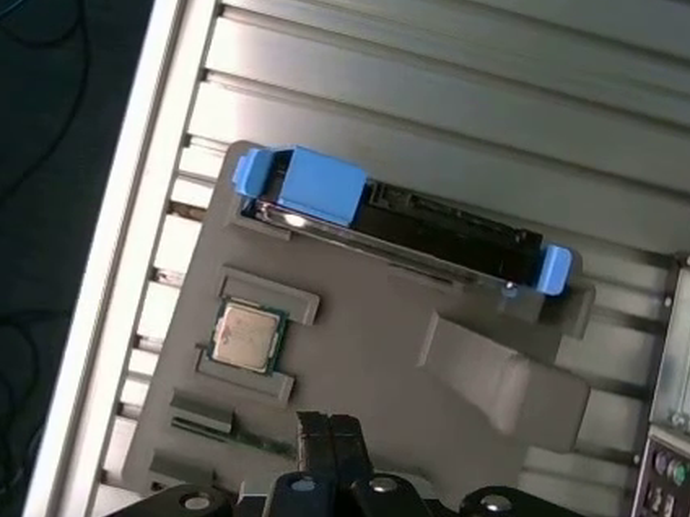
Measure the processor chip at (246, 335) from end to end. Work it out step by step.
True size ≈ 3.6 cm
Endpoints: (214, 327), (279, 344)
Size in pixels = √((279 − 214)² + (344 − 327)²) = 67 px
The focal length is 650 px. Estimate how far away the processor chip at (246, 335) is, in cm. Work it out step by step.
Depth = focal length × true size ÷ size in pixels = 650 × 3.6 ÷ 67 = 34.9 cm
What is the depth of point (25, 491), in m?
1.171
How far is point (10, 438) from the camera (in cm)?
117.2
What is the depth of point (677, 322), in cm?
36.9
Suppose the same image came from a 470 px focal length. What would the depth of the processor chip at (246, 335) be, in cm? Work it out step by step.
Depth = focal length × true size ÷ size in pixels = 470 × 3.6 ÷ 67 = 25.3 cm
